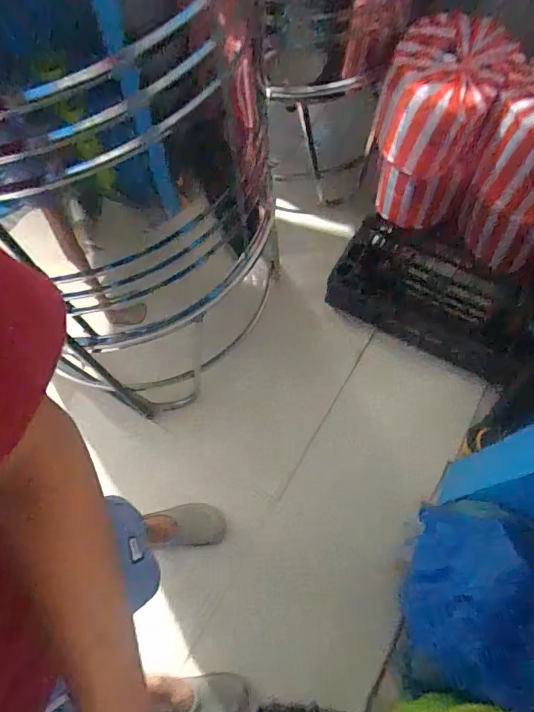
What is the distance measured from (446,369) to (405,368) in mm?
114

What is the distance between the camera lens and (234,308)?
133.8 cm

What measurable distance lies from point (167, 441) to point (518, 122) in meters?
1.323

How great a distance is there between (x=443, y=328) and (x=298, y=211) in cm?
61.5

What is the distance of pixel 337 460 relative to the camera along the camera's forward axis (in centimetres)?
140.9

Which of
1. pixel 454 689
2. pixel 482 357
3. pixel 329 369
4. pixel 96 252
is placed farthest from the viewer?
pixel 329 369

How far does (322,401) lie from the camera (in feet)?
4.759

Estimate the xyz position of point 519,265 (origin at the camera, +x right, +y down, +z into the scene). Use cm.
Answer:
(70.0, -25.1, 126.0)

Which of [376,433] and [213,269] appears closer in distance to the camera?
[213,269]

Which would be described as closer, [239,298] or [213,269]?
[213,269]

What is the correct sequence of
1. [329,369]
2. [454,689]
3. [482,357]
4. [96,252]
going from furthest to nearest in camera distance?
[329,369] → [482,357] → [454,689] → [96,252]

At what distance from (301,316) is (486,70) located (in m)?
0.781

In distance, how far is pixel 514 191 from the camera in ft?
3.811

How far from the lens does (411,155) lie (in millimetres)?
1224

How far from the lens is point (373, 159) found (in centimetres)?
146.5

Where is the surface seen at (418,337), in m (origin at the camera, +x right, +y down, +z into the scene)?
(0.458, -0.055, 1.375)

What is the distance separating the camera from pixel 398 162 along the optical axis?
1.254 meters

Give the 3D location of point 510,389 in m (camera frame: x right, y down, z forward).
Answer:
(0.664, 0.090, 1.239)

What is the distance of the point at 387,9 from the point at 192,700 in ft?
5.421

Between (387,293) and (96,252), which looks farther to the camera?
(387,293)

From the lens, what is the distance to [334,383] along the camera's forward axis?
144.2 cm

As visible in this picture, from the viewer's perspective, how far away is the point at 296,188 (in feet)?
4.998

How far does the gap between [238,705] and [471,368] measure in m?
1.042
